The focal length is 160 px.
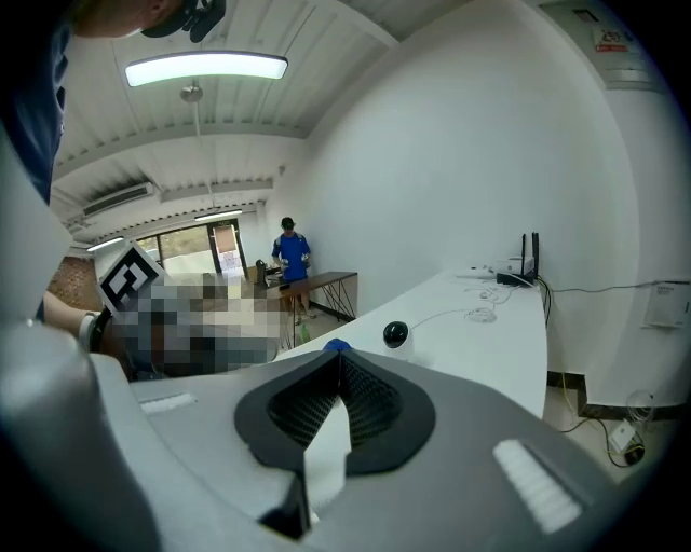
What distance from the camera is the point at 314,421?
0.07 meters

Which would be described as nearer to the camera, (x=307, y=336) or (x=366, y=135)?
(x=366, y=135)

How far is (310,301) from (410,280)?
2093 mm

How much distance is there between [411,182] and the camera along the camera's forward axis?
3.487 ft

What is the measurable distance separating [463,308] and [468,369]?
1.003 feet

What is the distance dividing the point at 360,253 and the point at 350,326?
1.17 metres

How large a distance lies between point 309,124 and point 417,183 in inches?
71.96

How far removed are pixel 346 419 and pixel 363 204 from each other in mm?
1552

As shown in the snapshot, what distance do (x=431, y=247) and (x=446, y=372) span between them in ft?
3.23

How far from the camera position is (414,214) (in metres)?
1.12

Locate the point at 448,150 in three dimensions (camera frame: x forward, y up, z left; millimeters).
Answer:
(787, 759, -667)

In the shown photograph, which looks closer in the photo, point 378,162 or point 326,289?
point 378,162

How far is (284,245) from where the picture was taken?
91.31 inches

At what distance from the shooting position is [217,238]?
12.527ft

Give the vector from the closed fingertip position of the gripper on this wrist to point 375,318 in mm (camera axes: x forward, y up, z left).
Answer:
(506, -136, -131)

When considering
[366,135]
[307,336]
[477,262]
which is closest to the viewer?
[477,262]

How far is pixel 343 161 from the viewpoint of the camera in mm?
1519

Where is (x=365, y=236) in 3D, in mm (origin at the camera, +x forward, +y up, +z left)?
(1570, 328, -218)

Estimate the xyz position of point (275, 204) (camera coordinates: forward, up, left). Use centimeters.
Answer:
(336.8, 147.9, 151.0)

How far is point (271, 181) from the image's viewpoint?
10.732 ft

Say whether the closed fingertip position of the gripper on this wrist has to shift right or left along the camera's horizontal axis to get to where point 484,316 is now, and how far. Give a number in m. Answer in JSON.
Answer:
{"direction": "right", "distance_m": 0.461}

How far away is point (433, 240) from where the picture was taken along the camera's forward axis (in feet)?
3.49

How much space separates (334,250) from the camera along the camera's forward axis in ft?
6.68

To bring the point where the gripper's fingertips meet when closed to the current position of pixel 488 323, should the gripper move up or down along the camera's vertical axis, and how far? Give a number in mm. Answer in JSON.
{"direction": "down", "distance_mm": 108}

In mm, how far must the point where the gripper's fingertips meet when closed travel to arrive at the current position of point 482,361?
382

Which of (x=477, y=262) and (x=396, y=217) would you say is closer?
(x=477, y=262)

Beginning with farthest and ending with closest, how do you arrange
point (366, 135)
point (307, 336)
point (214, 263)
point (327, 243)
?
point (214, 263) > point (327, 243) > point (307, 336) > point (366, 135)
